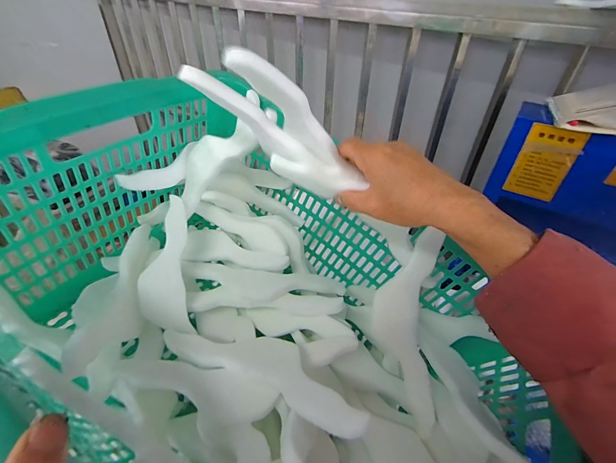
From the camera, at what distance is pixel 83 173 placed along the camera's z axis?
1.165 feet

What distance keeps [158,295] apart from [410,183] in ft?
1.082

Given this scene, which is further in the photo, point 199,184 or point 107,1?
point 107,1

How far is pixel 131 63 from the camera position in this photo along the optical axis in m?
1.264

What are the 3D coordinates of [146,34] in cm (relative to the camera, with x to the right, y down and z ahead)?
(-59.4, -72.6, 113.1)

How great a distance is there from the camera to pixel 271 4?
768mm

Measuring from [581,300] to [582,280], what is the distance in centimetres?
1.5

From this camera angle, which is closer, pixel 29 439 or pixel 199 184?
pixel 29 439

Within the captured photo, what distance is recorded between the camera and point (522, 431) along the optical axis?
31.0 cm

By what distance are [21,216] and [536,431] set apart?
0.561 meters

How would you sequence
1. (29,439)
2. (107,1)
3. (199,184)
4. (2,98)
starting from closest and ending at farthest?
(29,439)
(199,184)
(107,1)
(2,98)

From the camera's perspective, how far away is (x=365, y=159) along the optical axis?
300 mm

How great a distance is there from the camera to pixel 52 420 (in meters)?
0.155

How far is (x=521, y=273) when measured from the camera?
25.3cm

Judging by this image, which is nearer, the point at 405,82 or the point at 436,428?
the point at 436,428

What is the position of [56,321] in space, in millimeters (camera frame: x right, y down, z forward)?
(-320, 115, 390)

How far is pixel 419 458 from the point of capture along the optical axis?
312 millimetres

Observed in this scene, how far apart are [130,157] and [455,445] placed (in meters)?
0.500

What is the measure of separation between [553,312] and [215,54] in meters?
1.118

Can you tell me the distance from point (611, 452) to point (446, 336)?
21.8 centimetres

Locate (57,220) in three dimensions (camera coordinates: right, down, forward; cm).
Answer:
(-28.7, -1.3, 35.1)

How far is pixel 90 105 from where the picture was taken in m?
0.325

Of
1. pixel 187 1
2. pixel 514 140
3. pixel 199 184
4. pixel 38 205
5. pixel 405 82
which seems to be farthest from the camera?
pixel 187 1
